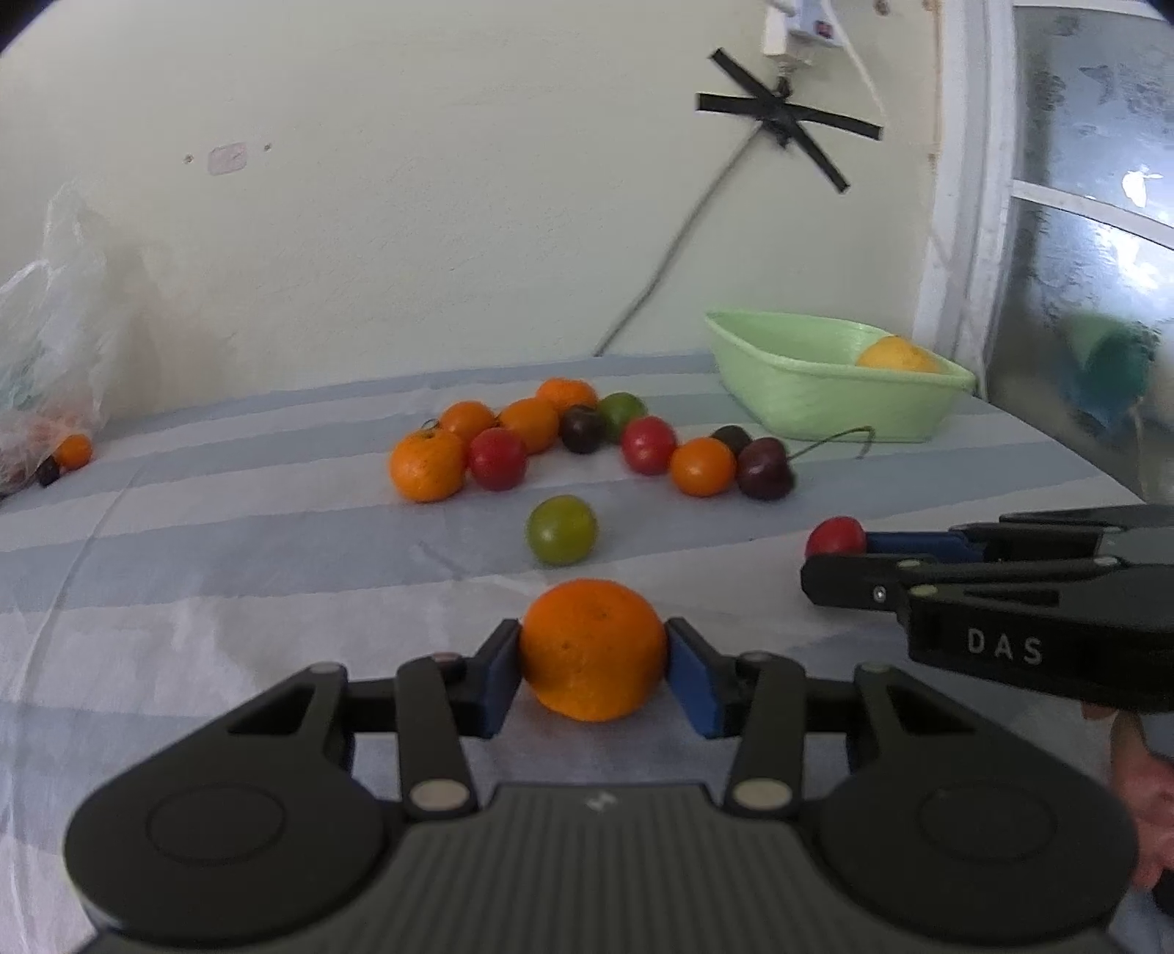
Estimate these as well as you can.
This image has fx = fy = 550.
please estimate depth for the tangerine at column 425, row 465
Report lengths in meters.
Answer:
0.235 m
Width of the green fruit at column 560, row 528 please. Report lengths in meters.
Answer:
0.027 m
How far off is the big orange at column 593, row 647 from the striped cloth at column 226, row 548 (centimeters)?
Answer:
18.7 cm
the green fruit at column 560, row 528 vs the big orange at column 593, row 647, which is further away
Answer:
The green fruit
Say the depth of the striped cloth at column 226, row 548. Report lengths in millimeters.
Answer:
208 mm
